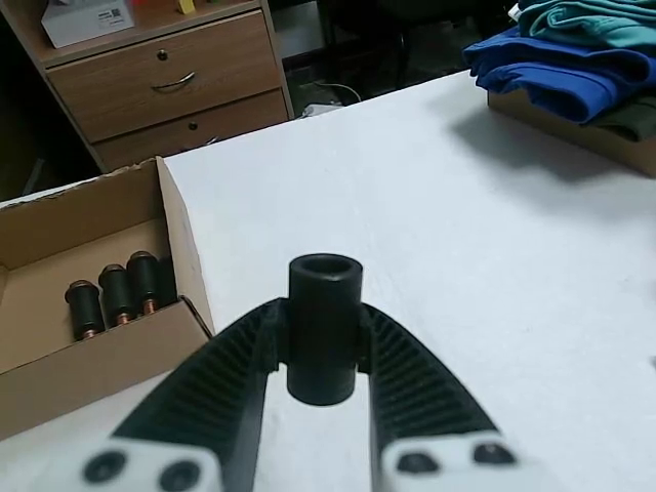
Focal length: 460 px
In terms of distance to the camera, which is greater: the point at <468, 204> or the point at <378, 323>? Looks like the point at <468, 204>.
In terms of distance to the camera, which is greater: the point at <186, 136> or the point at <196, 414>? Looks like the point at <186, 136>.
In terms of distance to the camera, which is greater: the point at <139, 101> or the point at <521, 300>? Looks like the point at <139, 101>.
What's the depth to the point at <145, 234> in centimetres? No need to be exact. Estimated at 35 cm.
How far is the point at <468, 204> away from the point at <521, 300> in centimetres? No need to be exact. Around 8 cm.
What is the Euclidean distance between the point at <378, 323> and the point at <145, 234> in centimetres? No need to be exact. 27 cm or so.
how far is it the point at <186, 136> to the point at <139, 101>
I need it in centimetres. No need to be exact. Somewhere around 12 cm.
